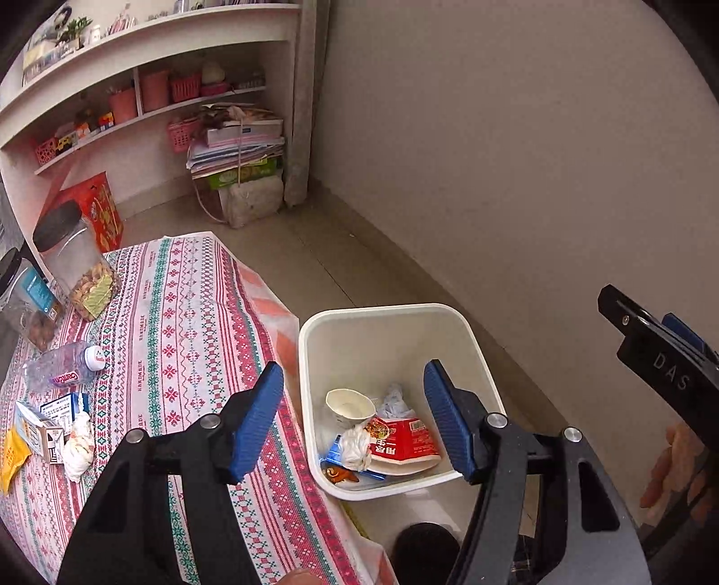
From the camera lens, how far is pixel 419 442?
39.6 centimetres

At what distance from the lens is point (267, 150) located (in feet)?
2.49

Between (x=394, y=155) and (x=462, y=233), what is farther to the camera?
(x=394, y=155)

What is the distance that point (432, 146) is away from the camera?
1.688 feet

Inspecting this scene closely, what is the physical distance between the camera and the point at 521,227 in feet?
1.38

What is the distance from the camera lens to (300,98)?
25.98 inches

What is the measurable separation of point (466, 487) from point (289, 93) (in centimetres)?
109.7

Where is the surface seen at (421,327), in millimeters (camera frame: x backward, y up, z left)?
(-384, -42, -96)

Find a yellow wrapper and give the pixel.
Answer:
[11, 452]

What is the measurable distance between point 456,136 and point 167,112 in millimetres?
1066

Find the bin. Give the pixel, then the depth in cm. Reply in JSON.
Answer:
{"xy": [458, 321], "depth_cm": 35.6}

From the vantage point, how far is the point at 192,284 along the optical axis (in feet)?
1.13

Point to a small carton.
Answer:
(38, 432)

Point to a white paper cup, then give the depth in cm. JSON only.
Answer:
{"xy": [348, 405], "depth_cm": 44.4}

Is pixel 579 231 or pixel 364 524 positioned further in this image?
pixel 364 524

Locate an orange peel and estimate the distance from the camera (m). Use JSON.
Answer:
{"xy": [341, 474], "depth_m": 0.389}

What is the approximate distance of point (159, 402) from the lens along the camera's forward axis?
0.764 feet

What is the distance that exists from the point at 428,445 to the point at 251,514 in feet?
0.98

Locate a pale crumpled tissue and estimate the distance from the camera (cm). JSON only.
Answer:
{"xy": [396, 400], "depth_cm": 47.6}

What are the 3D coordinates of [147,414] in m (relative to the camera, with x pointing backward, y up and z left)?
(-0.223, -0.129, 0.228)

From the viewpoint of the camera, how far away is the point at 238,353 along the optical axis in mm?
294

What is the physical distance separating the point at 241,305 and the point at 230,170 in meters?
0.59

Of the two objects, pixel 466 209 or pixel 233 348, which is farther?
pixel 466 209
